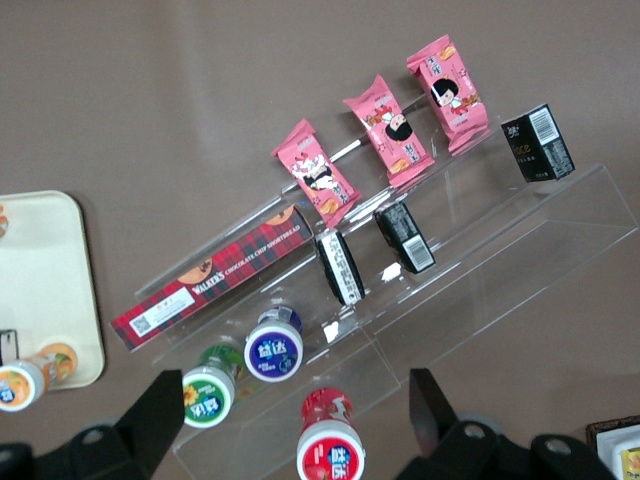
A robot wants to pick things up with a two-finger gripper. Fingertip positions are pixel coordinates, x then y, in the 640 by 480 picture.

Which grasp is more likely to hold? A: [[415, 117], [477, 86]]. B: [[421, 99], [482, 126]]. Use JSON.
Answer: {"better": "A", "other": "too_narrow"}

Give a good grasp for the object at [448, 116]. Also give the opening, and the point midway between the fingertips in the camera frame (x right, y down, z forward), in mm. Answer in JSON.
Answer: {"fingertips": [[412, 112], [478, 88]], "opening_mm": 89, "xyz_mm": [151, -175, 478]}

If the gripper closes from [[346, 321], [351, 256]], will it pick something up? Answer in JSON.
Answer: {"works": false, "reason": "finger_hits_object"}

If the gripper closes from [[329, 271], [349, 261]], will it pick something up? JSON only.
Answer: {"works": false, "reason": "too_narrow"}

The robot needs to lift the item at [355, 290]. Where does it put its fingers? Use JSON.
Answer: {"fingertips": [[315, 273], [361, 254]]}

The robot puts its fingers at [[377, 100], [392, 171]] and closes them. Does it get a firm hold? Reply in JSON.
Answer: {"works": false, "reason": "too_narrow"}

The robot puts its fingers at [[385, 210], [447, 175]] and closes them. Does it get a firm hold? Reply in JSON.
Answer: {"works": false, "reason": "misses"}

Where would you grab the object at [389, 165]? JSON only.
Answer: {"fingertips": [[355, 157], [414, 115]]}

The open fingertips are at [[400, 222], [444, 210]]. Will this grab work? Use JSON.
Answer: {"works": false, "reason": "finger_hits_object"}

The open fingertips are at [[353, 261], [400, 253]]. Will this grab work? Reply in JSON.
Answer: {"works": false, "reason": "finger_hits_object"}

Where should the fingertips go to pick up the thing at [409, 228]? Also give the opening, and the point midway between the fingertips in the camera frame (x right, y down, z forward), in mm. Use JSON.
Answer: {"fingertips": [[380, 248], [421, 224]], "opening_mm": 51, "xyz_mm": [82, -5, 414]}

